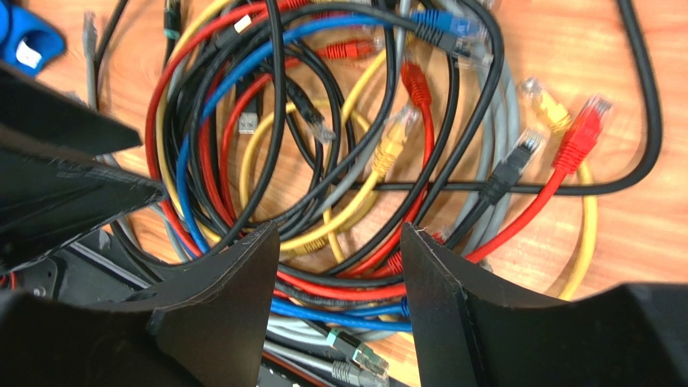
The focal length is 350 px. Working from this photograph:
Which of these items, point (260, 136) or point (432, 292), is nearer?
point (432, 292)

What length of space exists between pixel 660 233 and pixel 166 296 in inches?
9.36

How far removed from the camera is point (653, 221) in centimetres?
18.6

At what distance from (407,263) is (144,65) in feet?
1.047

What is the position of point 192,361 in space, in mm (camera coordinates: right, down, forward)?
(-28, 32, 66)

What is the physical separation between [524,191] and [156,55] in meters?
0.325

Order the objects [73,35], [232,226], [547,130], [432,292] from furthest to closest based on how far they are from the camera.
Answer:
[73,35], [232,226], [547,130], [432,292]

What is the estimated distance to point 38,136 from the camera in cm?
20.8

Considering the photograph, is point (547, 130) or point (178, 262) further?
point (178, 262)

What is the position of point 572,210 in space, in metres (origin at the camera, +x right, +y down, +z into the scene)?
(0.135, 0.011, 0.199)

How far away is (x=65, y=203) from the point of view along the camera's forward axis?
0.561 ft

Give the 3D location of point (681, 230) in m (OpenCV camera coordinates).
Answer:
(0.181, 0.020, 0.182)

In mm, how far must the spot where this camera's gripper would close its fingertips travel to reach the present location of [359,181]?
88

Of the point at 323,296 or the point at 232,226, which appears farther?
the point at 232,226

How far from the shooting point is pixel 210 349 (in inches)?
2.90

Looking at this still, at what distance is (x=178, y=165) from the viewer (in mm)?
242

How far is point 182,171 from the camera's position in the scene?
0.244 metres

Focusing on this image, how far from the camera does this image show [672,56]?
7.24 inches

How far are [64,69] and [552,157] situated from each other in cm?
46.1

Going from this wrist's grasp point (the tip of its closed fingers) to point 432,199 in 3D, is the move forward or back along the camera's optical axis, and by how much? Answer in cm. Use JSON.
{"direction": "forward", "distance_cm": 5.7}

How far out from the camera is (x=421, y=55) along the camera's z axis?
230 mm

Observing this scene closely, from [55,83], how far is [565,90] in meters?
0.473

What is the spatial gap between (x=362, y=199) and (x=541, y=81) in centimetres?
12.9

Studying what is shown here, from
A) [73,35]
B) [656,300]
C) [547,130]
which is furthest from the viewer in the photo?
[73,35]

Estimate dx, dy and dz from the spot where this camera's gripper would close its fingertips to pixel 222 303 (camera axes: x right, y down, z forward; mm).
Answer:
(-27, 9, -69)

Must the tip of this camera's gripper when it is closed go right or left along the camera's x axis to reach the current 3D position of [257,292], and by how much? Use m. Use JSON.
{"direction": "left", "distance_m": 0.026}

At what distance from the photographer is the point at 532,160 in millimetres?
207
